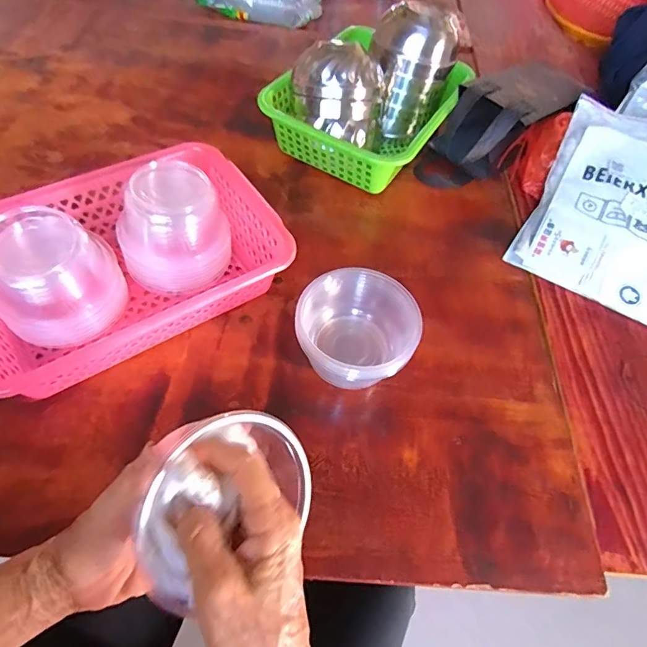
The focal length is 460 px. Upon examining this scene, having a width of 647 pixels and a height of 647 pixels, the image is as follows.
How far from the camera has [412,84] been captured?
65.0 centimetres

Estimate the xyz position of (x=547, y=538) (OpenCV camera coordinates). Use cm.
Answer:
(19.8, 19.0, 40.5)

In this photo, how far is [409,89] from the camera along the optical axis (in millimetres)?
653

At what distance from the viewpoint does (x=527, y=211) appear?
0.638 m

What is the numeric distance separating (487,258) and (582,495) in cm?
29.0

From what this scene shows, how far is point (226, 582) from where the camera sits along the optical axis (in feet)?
0.713

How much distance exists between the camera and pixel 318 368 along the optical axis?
1.446ft

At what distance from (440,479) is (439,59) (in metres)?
0.548

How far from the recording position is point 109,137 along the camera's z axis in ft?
2.150

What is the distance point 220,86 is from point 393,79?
0.936 feet

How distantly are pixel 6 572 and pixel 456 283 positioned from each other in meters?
0.490

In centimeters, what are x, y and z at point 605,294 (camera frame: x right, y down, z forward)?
(34.3, -3.6, 55.7)

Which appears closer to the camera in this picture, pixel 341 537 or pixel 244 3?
pixel 341 537

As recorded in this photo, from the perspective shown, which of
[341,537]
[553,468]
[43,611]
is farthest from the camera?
[553,468]

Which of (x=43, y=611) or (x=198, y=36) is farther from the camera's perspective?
(x=198, y=36)

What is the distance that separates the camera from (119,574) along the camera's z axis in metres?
0.288

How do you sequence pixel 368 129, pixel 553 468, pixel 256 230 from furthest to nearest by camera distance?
pixel 368 129
pixel 256 230
pixel 553 468

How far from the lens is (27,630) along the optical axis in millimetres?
278

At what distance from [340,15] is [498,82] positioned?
502 millimetres

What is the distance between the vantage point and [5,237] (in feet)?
1.409

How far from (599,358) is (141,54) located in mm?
801

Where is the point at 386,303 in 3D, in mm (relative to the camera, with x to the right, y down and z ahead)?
(59, -19, 426)

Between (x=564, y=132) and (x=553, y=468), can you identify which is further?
(x=564, y=132)
